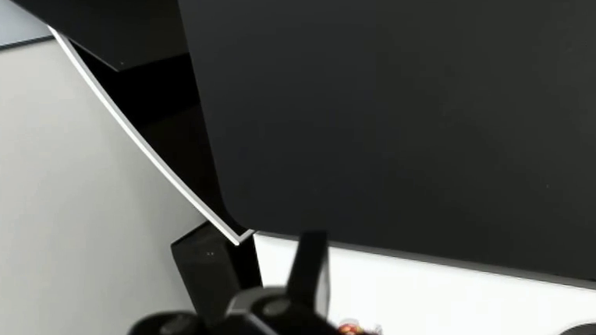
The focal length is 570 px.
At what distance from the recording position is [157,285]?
68.20 inches

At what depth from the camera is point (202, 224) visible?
1.734 metres

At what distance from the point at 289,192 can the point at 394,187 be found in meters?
0.194

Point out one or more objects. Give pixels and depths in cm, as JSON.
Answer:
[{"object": "wall", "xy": [33, 230], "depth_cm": 147.4}]

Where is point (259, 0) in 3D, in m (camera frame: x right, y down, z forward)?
(-0.051, -0.236, 0.831)

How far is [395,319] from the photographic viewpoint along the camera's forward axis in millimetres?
937

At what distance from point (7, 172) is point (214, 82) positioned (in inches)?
29.41

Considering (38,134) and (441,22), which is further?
(38,134)

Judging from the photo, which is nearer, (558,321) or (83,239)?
(558,321)

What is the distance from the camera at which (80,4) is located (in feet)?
4.761

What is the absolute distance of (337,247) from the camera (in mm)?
942

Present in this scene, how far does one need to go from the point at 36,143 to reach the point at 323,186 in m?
0.889

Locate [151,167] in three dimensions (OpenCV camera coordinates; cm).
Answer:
(-41.3, 0.3, 172.8)

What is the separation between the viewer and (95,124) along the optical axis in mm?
1601

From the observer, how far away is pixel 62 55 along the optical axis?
1548 mm

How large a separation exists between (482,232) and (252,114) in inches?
15.66

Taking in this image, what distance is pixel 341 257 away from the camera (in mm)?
945
